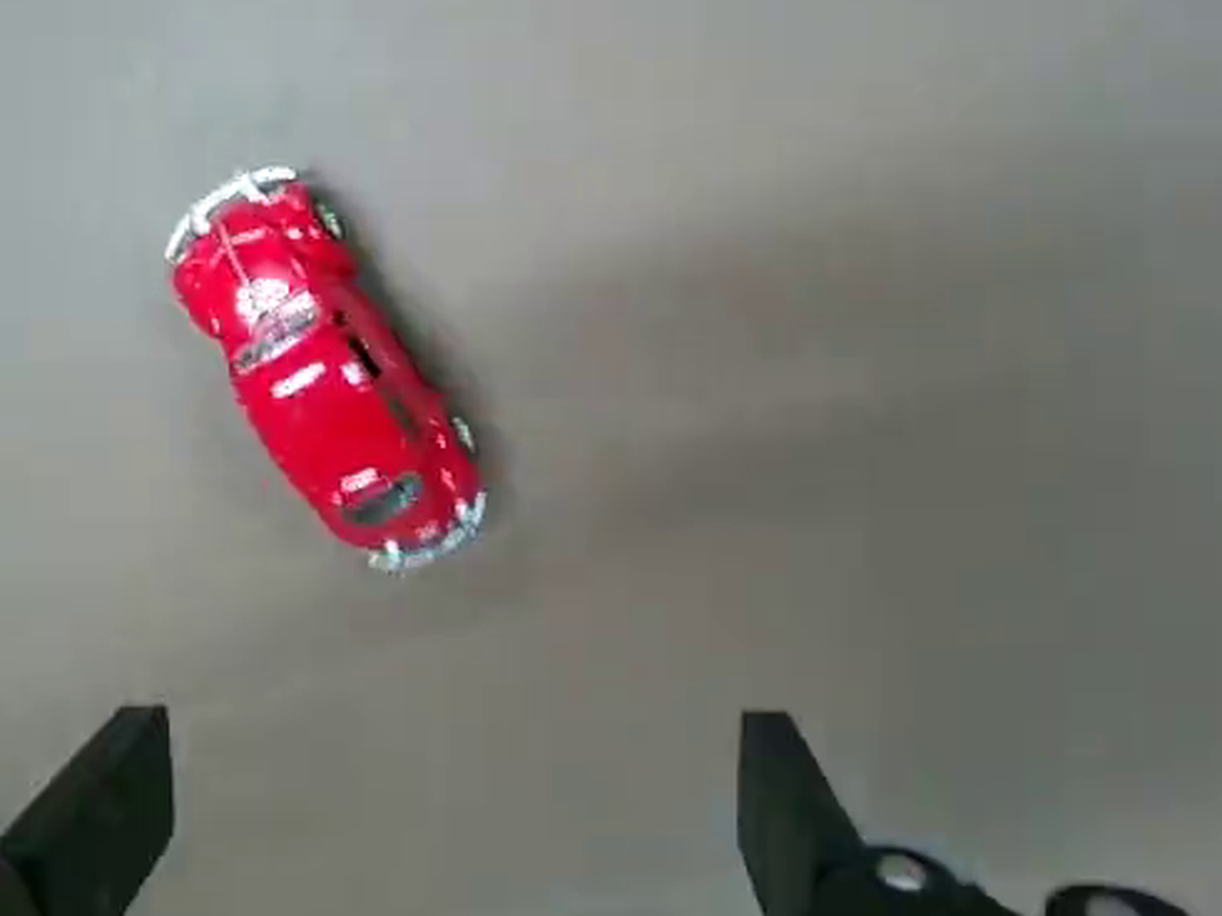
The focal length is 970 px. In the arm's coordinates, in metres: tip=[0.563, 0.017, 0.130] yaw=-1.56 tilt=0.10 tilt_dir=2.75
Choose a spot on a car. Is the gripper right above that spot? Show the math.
Car: pixel (324, 377)
Going straight down, the gripper lands at: (507, 490)
Gap right in the image ≈ -0.046 m
Gap up in the image ≈ 0.038 m
Image right, in the arm's axes = (cos(yaw), sin(yaw)) = (cos(-1.56), sin(-1.56)) = (0.011, -1.000)
Image up, in the arm's axes = (-sin(yaw), cos(yaw)) = (1.000, 0.011)
Move = gap right * image right + gap up * image up = -0.046 * (0.011, -1.000) + 0.038 * (1.000, 0.011) = (0.037, 0.046) m
New position = tip + move = (0.563, 0.017) + (0.037, 0.046) = (0.600, 0.063) m
Length of the move = sqrt(0.037^2 + 0.046^2) = 0.059 m
Lined up (within 0.02 m)? 0.059 >= 0.02, so no
